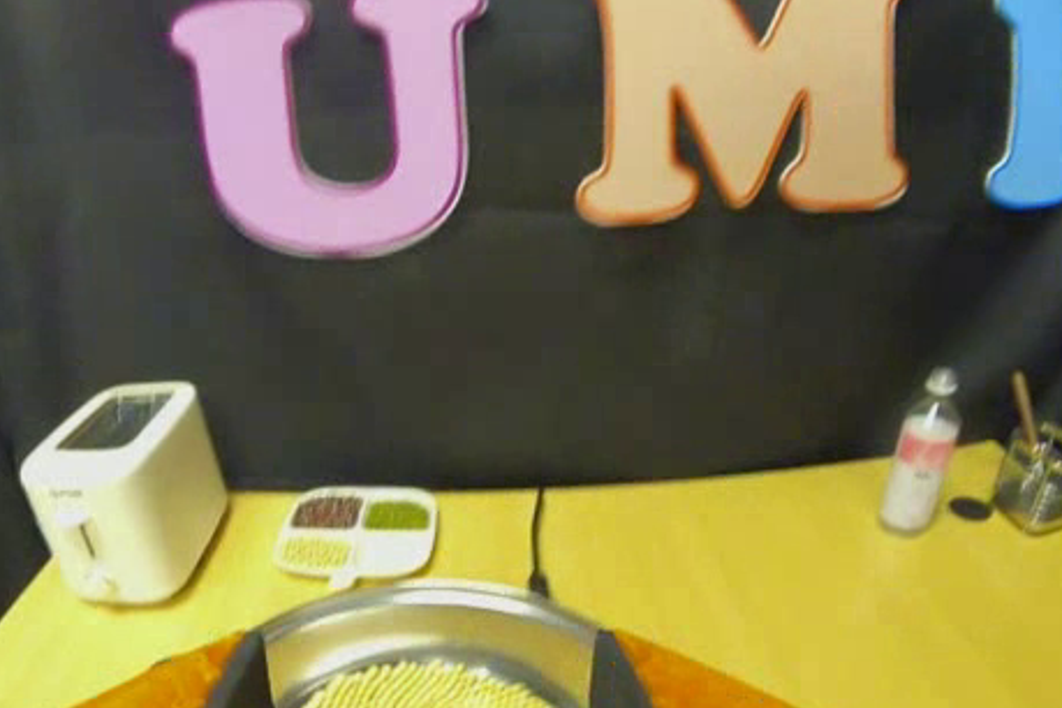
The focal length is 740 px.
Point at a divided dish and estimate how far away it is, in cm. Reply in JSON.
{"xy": [355, 533], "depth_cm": 71.2}
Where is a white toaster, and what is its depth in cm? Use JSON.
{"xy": [123, 489], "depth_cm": 56.0}
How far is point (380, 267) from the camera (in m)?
0.713
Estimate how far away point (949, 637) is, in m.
0.471
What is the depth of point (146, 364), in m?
0.765
